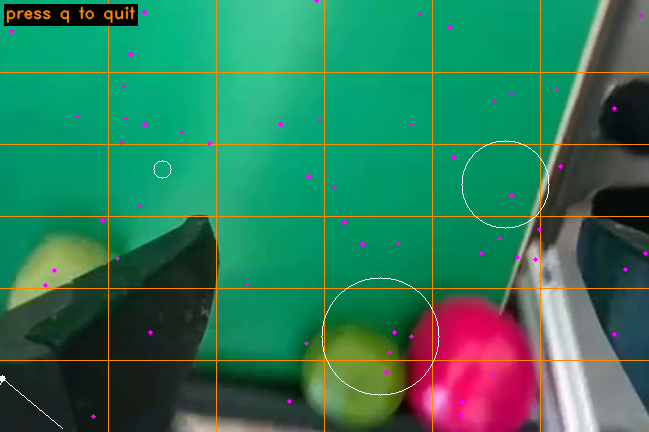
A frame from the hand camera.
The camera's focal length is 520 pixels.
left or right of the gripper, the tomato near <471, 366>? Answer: right
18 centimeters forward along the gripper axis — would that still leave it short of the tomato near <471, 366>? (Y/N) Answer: N
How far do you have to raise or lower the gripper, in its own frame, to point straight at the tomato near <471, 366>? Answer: down: 13.6 centimeters
